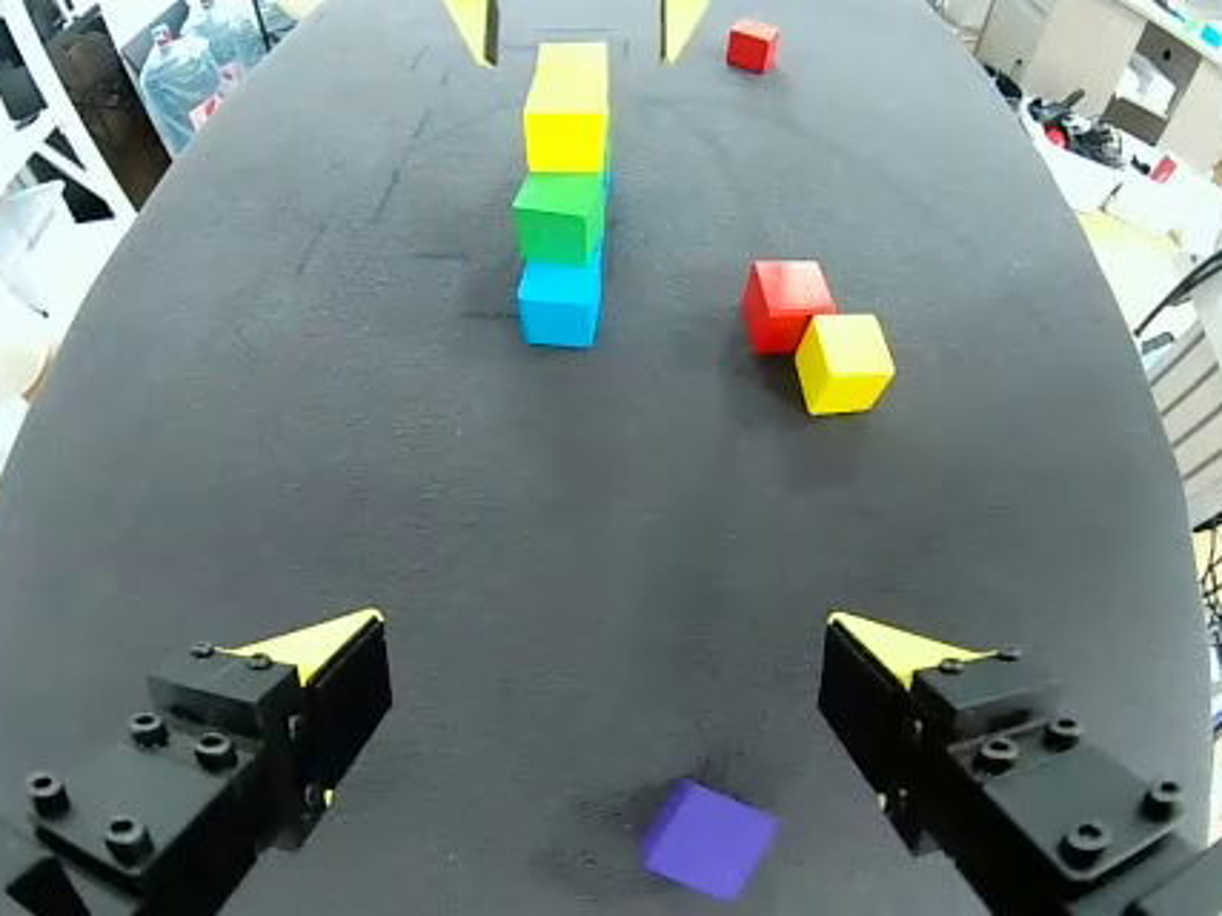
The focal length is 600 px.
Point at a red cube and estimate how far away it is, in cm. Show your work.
Position in the image: (788, 290)
Endpoints: (789, 261), (789, 353)
Apparent size = 353 − 261 = 92 px
Real size ≈ 4.0 cm
Depth = focal length × real size / apparent size = 600 × 4.0 / 92 = 26.1 cm
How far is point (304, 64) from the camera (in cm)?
42.2
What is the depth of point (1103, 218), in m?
1.486
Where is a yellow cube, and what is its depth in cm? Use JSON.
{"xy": [845, 362], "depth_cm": 22.2}
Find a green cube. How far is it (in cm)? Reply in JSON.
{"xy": [559, 210], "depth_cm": 22.3}
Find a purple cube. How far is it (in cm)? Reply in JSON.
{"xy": [705, 840], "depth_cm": 13.9}
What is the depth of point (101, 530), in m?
0.213
